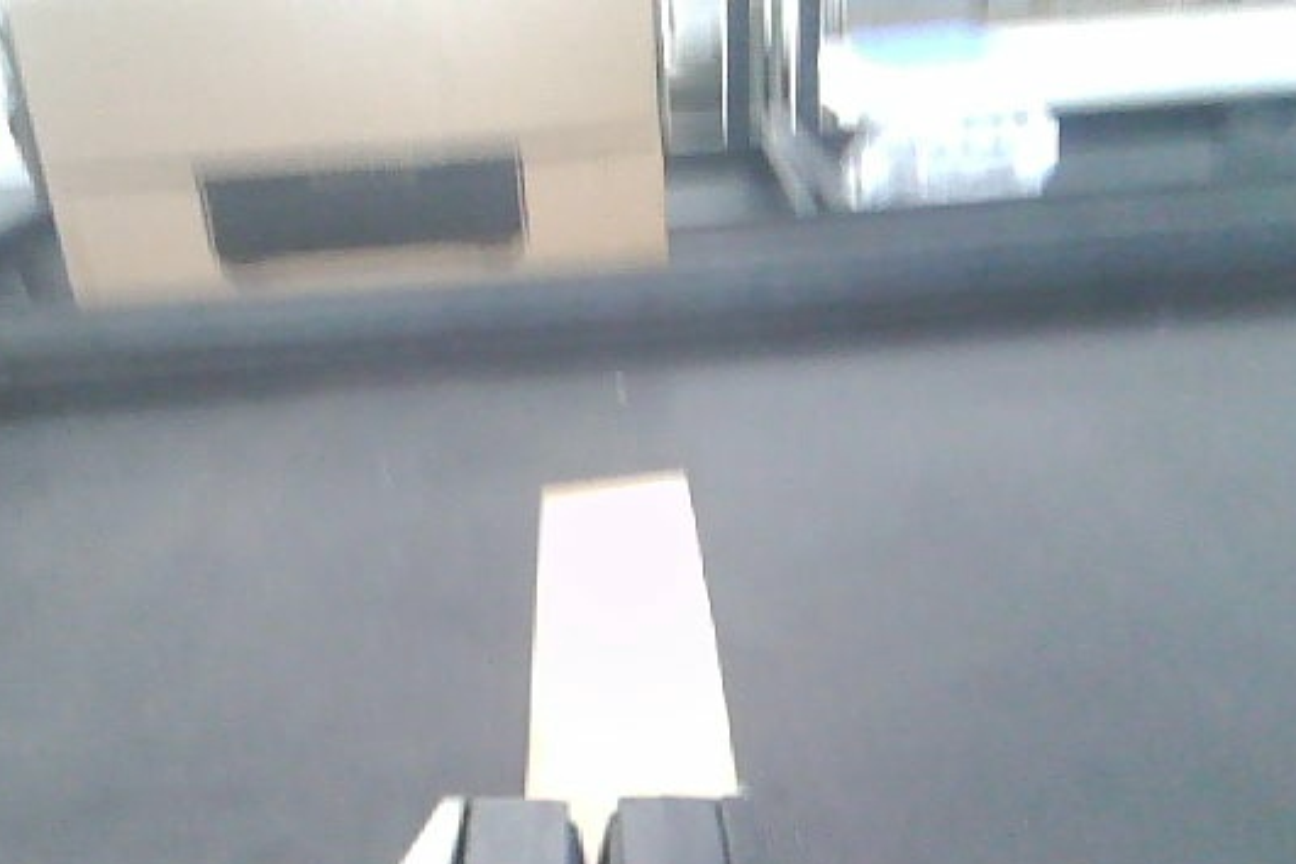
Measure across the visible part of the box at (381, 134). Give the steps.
Real size ≈ 45.5 cm
Endpoints: (42, 152), (658, 121)
Size in pixels = √((658 − 42)² + (152 − 121)²) = 617 px
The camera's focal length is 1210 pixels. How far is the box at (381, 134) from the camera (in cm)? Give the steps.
Depth = focal length × real size / size in pixels = 1210 × 45.5 / 617 = 89.2 cm
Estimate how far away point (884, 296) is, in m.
0.94
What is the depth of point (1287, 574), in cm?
61.6
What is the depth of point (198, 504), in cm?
79.2
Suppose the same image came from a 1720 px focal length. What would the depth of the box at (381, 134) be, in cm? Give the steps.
Depth = focal length × real size / size in pixels = 1720 × 45.5 / 617 = 126.8 cm
